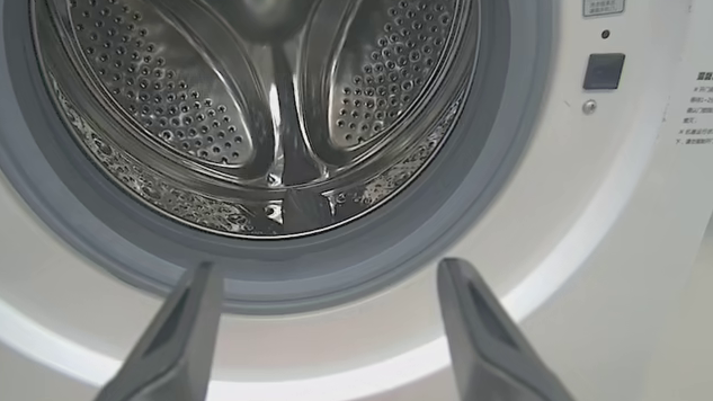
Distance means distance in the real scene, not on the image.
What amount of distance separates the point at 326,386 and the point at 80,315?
0.628 ft

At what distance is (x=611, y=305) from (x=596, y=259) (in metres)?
0.045

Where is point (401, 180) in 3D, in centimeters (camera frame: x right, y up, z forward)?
(3.0, 1.3, 37.4)

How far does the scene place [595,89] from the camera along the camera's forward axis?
348 mm

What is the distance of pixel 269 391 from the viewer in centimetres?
42.3

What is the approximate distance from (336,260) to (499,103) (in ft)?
0.498

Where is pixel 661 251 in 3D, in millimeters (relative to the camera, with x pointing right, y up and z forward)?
(214, -36, 395)

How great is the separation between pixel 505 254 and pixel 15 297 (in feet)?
1.091

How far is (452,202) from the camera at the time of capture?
373 millimetres

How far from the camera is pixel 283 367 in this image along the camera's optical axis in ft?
1.373

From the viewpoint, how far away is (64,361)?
37.3cm

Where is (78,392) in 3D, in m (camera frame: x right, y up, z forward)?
(-0.202, -0.140, 0.381)

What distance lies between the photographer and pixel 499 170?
366 mm

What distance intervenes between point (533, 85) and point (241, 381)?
11.67 inches

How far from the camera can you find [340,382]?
1.413 ft

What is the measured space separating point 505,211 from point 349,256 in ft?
0.365

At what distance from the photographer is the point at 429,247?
0.385 meters

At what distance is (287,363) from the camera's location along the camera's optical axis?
0.416 metres
